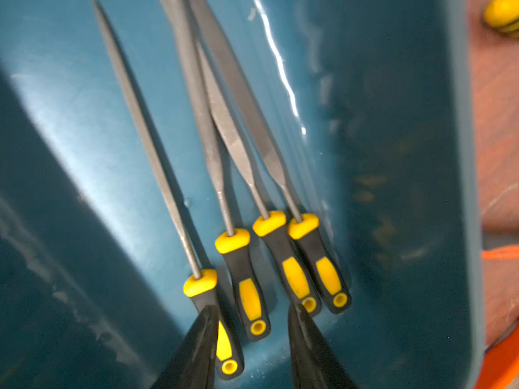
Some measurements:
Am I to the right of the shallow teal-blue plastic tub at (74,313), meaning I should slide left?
yep
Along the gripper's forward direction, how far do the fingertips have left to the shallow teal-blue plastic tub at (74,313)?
About 0.7 cm.
